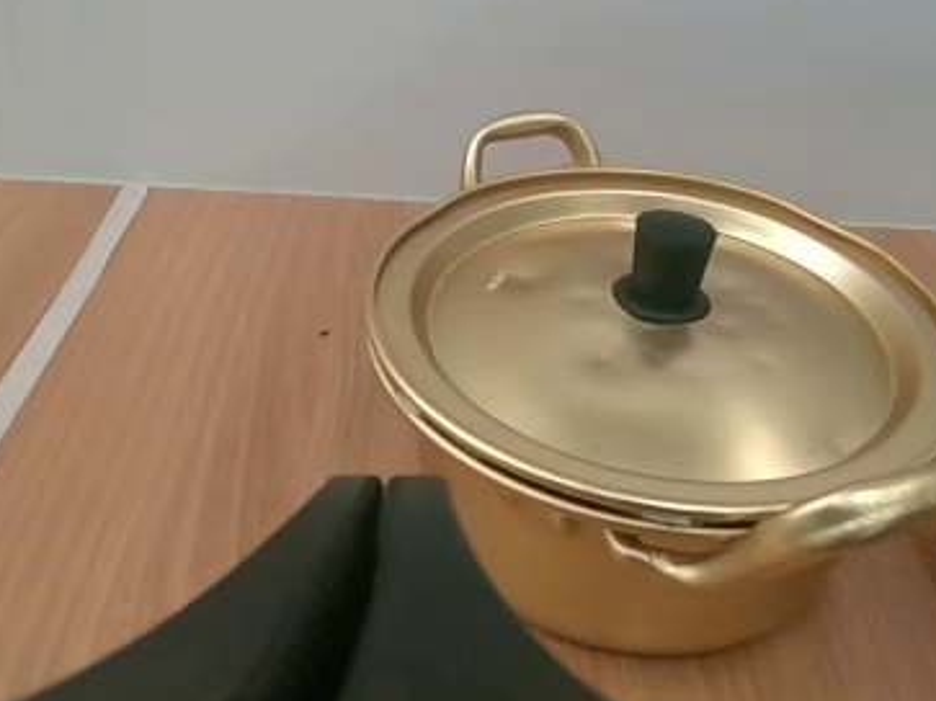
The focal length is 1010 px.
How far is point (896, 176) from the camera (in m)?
0.49
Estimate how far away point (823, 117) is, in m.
0.48
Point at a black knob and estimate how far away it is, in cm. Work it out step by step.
Location: (663, 266)
Endpoints: (659, 324), (668, 211)
Span in pixels = √((668 − 659)² + (324 − 211)²) = 113 px
Actual span ≈ 3.2 cm
Depth = focal length × actual span ÷ span in pixels = 1010 × 3.2 ÷ 113 = 28.6 cm
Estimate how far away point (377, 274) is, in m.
0.29
